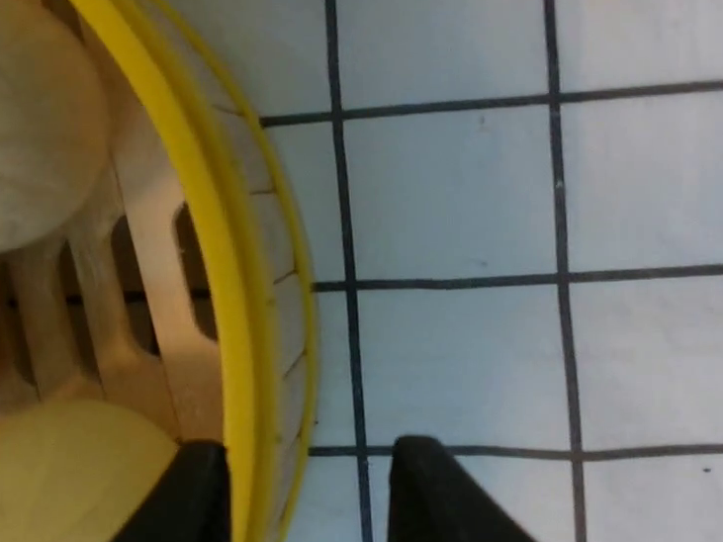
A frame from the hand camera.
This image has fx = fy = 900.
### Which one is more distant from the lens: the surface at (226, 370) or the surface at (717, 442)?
surface at (717, 442)

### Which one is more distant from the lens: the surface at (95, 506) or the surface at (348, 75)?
surface at (348, 75)

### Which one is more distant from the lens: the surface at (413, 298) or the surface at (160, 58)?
surface at (413, 298)

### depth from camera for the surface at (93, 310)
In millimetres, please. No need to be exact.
183

